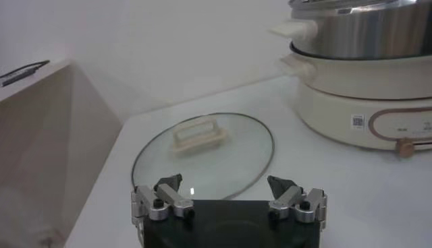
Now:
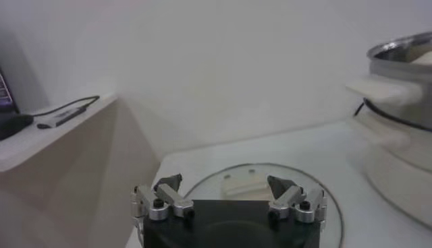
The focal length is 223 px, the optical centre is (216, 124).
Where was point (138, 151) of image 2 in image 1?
[99, 116]
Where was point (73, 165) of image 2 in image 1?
[34, 136]
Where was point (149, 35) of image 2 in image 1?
out of view
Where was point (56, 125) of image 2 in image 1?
[3, 85]
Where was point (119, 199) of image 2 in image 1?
[87, 166]
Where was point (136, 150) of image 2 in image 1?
[97, 116]
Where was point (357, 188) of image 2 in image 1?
[289, 122]
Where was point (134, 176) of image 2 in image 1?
[99, 141]
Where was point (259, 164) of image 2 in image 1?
[212, 114]
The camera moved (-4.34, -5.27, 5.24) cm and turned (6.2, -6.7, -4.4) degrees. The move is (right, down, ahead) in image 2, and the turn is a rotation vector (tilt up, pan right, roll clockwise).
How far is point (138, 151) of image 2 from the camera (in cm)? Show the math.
Same point in image 1: (99, 116)
Lens distortion: small
With the camera's turn undone = (99, 116) rotated by (-6.2, 6.7, 4.4) degrees = (130, 132)
Shift in y = 132 - 151 = -19 px
Pixels from centre = 132 - 124 = 8 px
Depth = (focal length × move down - pixels from centre × move ahead) / shift = (223 × (-5.27) - 8 × 5.24) / (-19) = (-1175.21 - 41.92) / (-19) = -1217.13 / (-19) = 64.1 cm
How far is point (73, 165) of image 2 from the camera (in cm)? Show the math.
Same point in image 1: (34, 136)
Lens distortion: small
With the camera's turn undone = (34, 136) rotated by (-6.2, 6.7, 4.4) degrees = (71, 146)
Shift in y = 146 - 165 = -19 px
Pixels from centre = 146 - 124 = 22 px
Depth = (focal length × move down - pixels from centre × move ahead) / shift = (223 × (-5.27) - 22 × 5.24) / (-19) = (-1175.21 - 115.28) / (-19) = -1290.49 / (-19) = 67.9 cm
